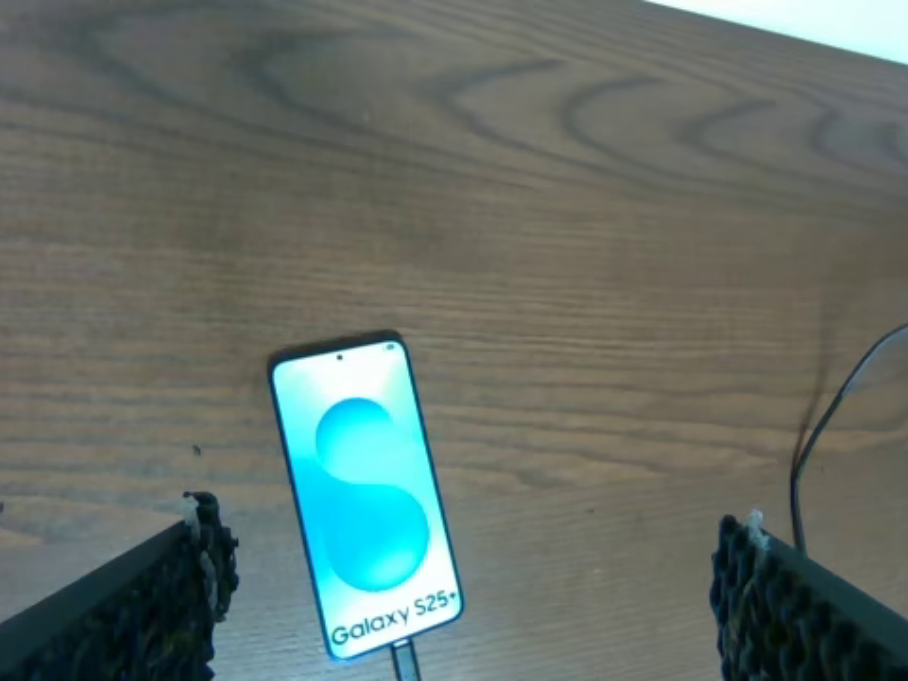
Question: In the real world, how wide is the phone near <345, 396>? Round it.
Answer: 0.07 m

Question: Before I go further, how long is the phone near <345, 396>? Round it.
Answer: 0.16 m

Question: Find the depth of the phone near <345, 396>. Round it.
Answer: 0.33 m

